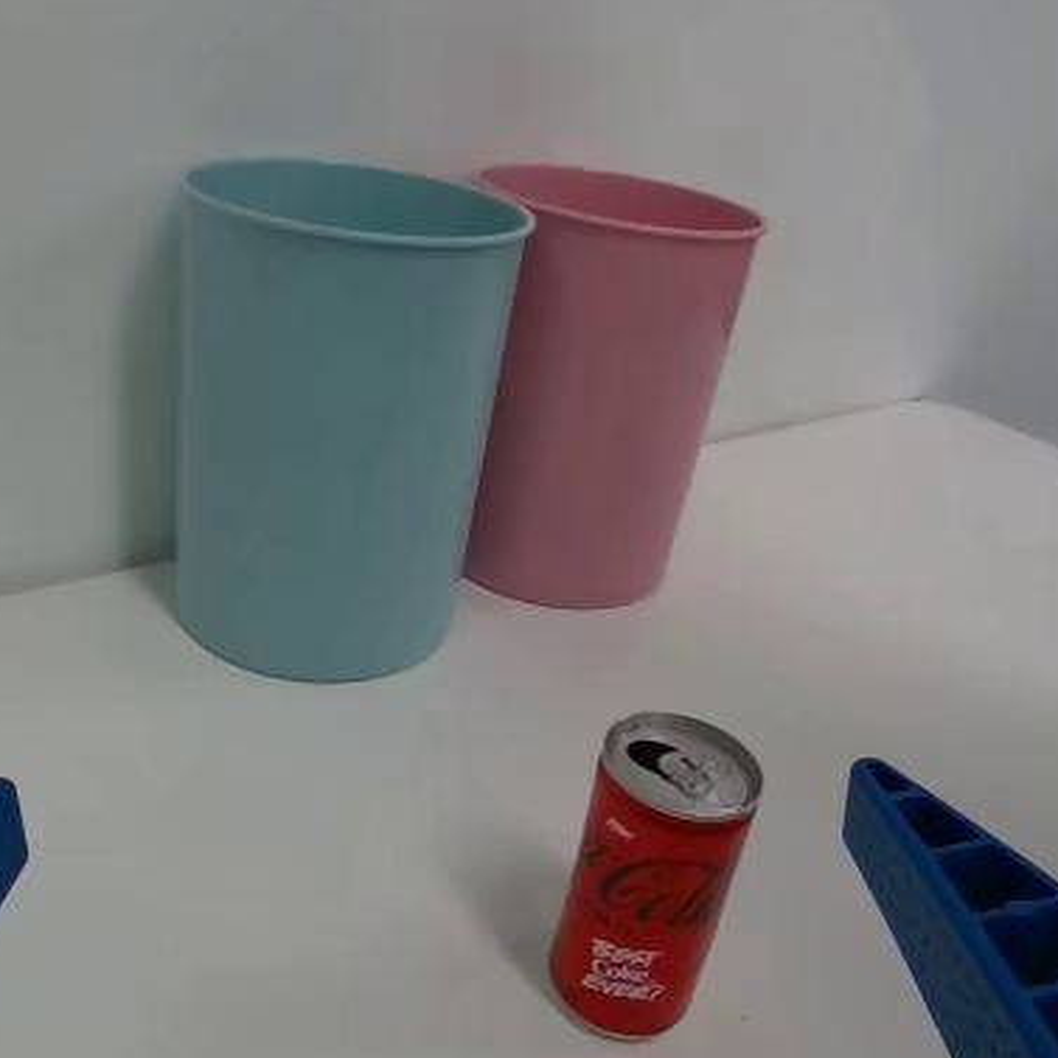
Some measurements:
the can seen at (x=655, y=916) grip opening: 50 millimeters
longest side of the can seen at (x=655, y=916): 114 millimeters
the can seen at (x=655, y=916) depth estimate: 351 millimeters
